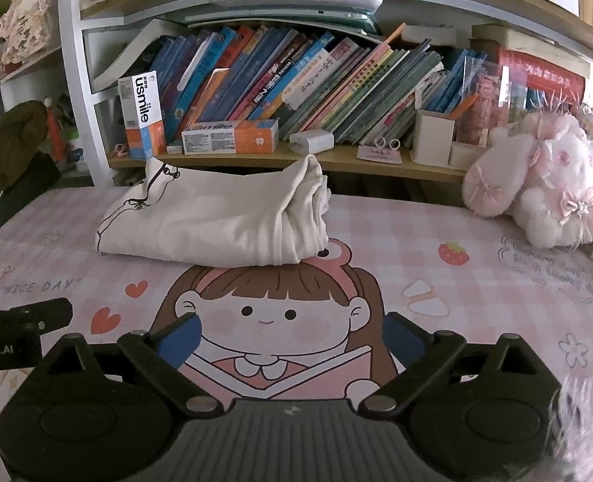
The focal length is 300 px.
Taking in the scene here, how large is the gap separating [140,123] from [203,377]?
398mm

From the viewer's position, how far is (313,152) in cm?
42.2

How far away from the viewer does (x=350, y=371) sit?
8.02 inches

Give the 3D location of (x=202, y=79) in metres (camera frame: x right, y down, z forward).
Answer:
(-0.152, -0.266, 0.430)

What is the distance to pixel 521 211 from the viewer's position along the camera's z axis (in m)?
0.313

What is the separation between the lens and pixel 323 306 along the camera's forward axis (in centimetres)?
25.6

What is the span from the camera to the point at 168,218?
28.4 cm

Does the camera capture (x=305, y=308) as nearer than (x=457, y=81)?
Yes

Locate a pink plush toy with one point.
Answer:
[544,187]

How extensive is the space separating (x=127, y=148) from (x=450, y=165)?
0.555m

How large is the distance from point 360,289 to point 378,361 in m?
0.077

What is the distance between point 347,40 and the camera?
38.3cm

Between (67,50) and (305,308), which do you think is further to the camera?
(67,50)

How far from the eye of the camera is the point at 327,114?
444mm

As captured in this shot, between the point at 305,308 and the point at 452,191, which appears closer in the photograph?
the point at 305,308

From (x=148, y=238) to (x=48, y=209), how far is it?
355 mm

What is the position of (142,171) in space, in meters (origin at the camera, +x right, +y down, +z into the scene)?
(-0.314, -0.142, 0.553)

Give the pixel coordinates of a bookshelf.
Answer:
(283, 160)

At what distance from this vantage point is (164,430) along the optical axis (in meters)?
0.045
